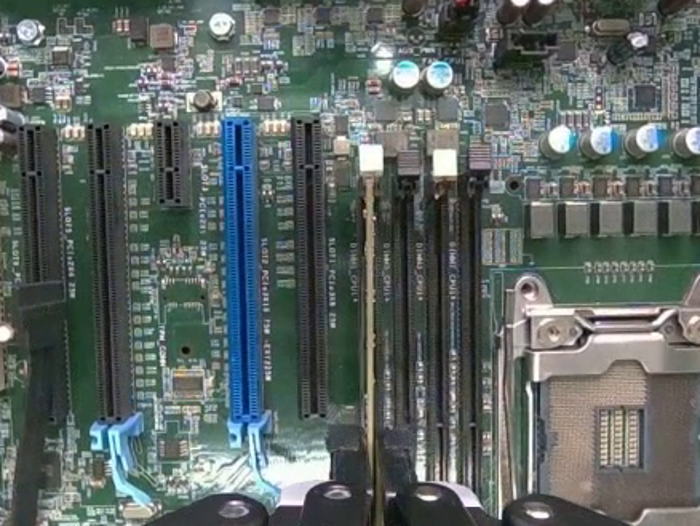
**Question:** What is the distance between the camera and pixel [296, 267]?
A) 7.6in B) 1.7in C) 16.1in D) 3.6in
**Answer:** A

**Question:** Between the motherboard at pixel [190, 77] and the empty CPU socket at pixel [620, 413], what's the distance?
A) 13.4in B) 6.7in C) 54.2in D) 27.0in
**Answer:** B

**Question:** depth of the empty CPU socket at pixel [620, 413]
A) 14.6in B) 7.8in C) 4.2in D) 2.3in
**Answer:** B

**Question:** What distance is the motherboard at pixel [190, 77] from the camera at?
A) 7.5in B) 13.3in C) 4.2in D) 2.4in
**Answer:** A

**Question:** How far does pixel [93, 278] lie from the point of view of this shot?
A) 3.8in B) 14.5in C) 7.4in D) 28.4in
**Answer:** C

**Question:** Based on this photo, what's the distance between pixel [555, 197] and pixel [355, 29]?
A) 2.0in B) 1.3in C) 3.2in
**Answer:** C

